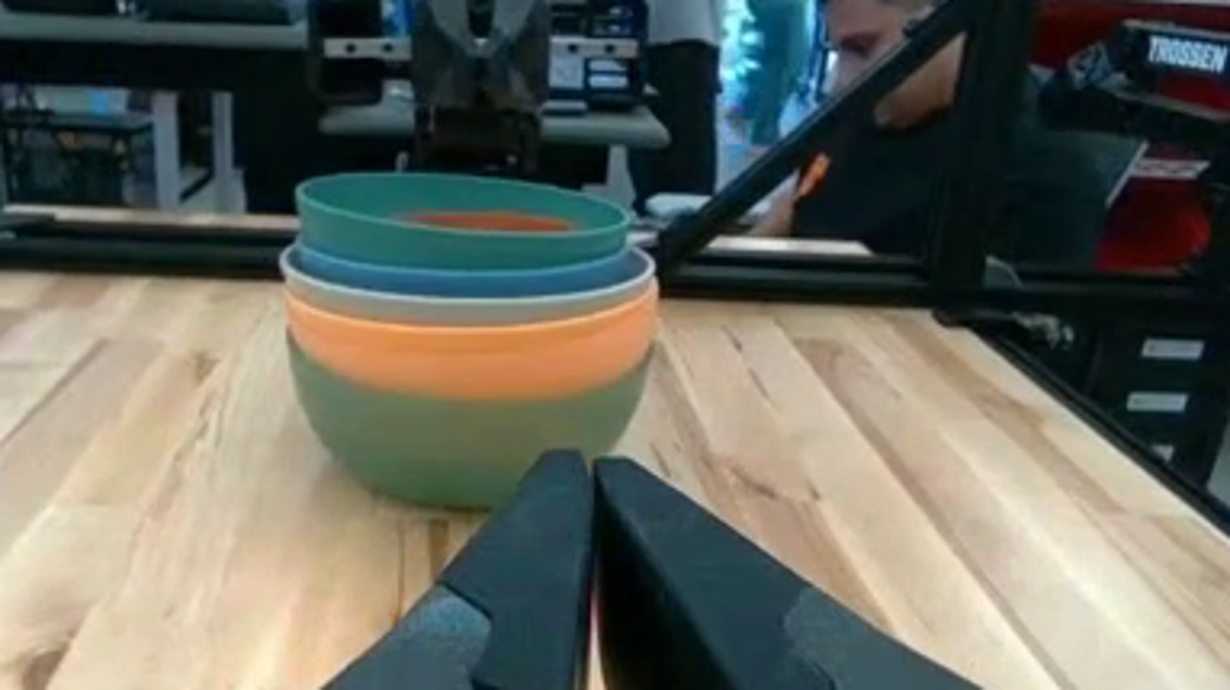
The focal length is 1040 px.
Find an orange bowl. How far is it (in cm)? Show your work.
Pixel: (531, 361)
Opposite edges: (304, 349), (654, 339)
Size in pixels = sqrt((654 - 304)**2 + (349 - 339)**2) = 350 px
True size ~ 15.0 cm
Depth = focal length * true size / size in pixels = 1040 * 15.0 / 350 = 44.6 cm
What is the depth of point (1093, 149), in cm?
121.4
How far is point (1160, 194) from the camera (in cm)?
218.7
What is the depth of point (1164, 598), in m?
0.428
